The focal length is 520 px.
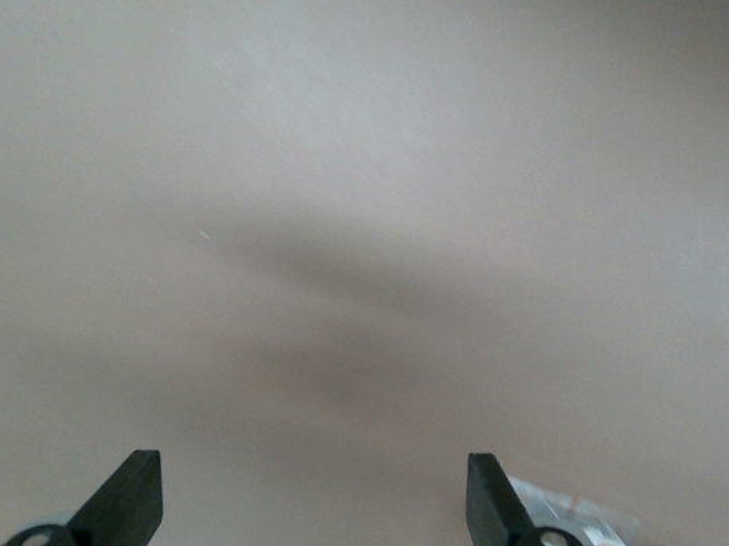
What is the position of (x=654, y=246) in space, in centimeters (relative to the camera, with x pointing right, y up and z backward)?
(22.4, 2.1, -40.7)

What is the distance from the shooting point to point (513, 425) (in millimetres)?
431

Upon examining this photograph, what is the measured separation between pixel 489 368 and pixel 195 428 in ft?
0.79

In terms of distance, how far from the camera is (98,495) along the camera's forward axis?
0.399 ft

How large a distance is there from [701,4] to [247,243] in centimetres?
37.0

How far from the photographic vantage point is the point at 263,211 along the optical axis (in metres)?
0.39

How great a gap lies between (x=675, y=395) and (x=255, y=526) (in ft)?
1.20

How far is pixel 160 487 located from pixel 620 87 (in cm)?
39.3

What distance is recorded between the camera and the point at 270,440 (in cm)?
42.3

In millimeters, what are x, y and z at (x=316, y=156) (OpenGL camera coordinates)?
(-36, 86, -381)

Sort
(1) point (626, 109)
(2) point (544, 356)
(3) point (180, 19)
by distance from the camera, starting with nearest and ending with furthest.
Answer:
(3) point (180, 19)
(1) point (626, 109)
(2) point (544, 356)

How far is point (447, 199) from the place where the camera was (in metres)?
0.39

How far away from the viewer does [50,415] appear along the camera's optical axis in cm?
41.0

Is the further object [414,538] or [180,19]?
[414,538]

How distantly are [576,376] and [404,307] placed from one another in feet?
0.50

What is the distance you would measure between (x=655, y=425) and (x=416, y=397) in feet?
0.66

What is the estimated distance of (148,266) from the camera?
39.1 centimetres

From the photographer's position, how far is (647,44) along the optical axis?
377 mm

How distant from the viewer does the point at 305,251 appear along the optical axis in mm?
394

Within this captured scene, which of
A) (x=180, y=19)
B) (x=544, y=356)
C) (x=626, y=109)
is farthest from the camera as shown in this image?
(x=544, y=356)

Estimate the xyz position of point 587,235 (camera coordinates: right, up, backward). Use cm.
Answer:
(17.1, 2.9, -40.3)

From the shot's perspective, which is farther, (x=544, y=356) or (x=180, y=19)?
(x=544, y=356)
